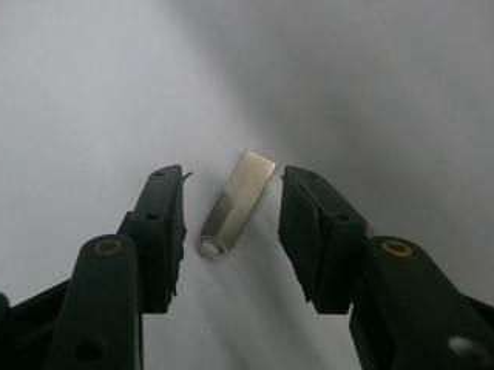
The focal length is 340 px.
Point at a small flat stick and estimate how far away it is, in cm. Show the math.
Position in the image: (238, 202)
Edge pixels: (208, 255), (260, 155)
Size in pixels = √((260 − 208)² + (255 − 155)²) = 113 px
Physical size ≈ 4.0 cm
Depth = focal length × physical size ÷ size in pixels = 340 × 4.0 ÷ 113 = 12.0 cm
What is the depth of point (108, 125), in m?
0.13
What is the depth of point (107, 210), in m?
0.12
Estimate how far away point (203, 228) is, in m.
0.12
